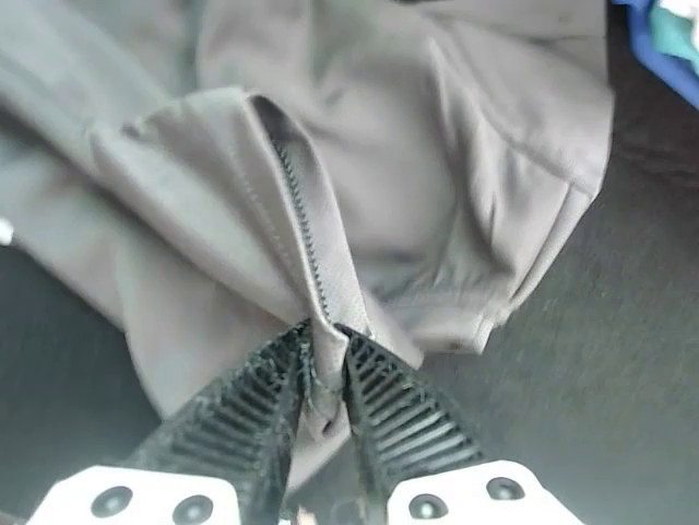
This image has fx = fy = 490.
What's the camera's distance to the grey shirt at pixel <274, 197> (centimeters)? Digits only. 12.7
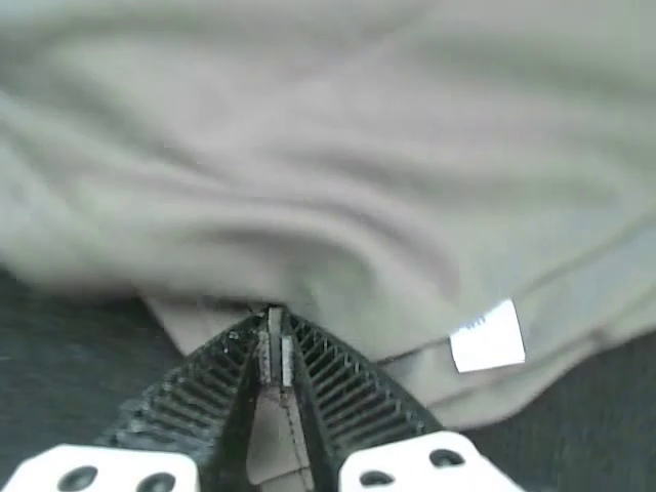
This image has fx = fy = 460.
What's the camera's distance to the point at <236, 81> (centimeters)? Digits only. 15.5
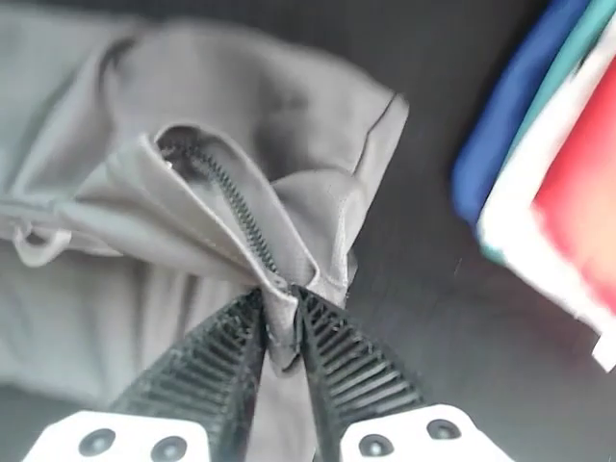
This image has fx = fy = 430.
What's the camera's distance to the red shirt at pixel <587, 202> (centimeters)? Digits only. 18.7
